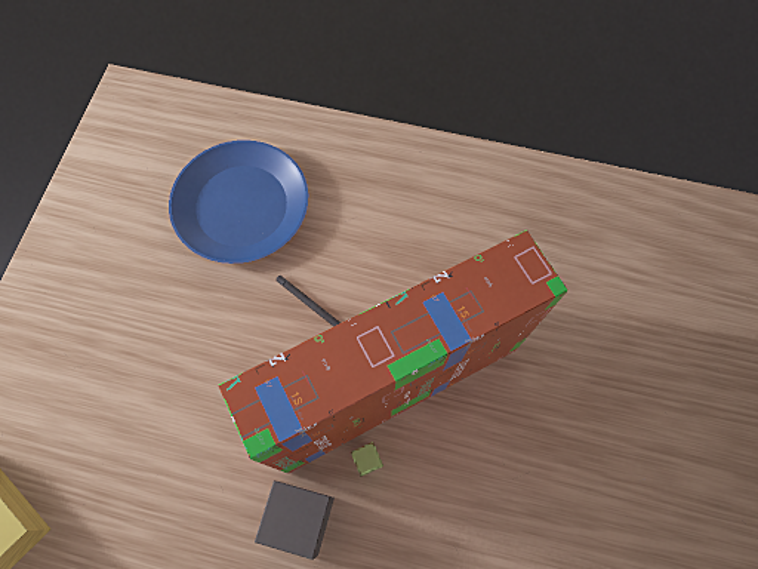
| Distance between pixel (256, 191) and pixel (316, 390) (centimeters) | 32.2 |
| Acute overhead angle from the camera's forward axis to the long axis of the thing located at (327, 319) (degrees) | 51 |
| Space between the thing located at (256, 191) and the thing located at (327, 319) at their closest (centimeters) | 2.4 |
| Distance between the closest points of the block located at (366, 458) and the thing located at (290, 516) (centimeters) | 3.0 |
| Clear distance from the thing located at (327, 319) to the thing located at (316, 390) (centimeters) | 2.3 |
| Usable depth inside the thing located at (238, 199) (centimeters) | 1.4 |
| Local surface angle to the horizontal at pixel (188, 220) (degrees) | 28 |
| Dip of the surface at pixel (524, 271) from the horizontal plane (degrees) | 0 |
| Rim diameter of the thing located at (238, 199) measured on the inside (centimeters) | 14.5 |
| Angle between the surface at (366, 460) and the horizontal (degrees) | 1 |
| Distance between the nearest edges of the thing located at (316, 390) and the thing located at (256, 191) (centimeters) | 15.0 |
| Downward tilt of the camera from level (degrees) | 69 |
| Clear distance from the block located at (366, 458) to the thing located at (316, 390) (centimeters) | 1.2 |
